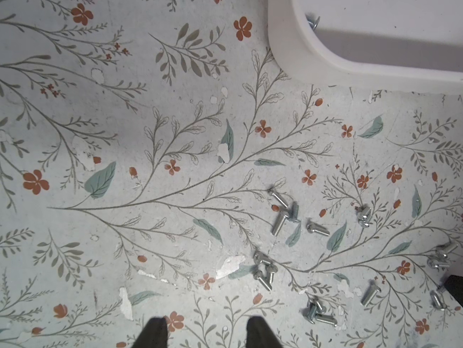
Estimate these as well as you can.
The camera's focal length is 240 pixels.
Query: Does the hand's line of travel pass the pin-like screw located at column 283, row 215 at a distance of 4 centimetres or less?
Result: Nope.
Query: If the end effector travels 5.4 centimetres straight along where it's pointed, does it stop short of the pin-like screw located at column 283, row 215?
Result: Yep.
